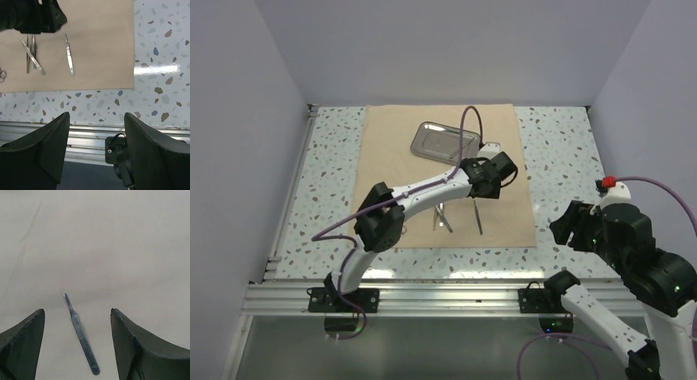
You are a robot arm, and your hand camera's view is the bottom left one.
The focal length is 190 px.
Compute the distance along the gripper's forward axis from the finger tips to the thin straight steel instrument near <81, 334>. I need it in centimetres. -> 3.1 cm from the fingertips.
